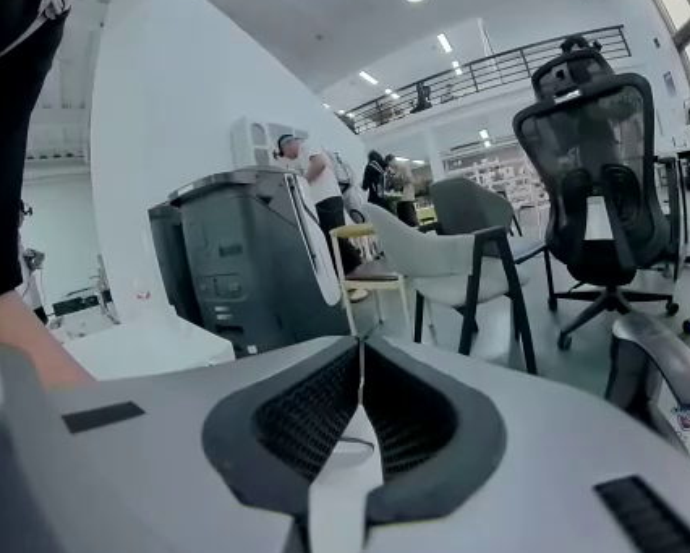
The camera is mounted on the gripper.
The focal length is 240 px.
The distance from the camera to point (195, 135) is 1.8 metres.
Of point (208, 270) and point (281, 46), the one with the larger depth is point (281, 46).
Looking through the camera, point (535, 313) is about 1.2 metres away.
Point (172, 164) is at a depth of 1.7 metres.
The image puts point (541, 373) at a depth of 0.8 metres.
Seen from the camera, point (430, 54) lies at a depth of 4.4 metres.
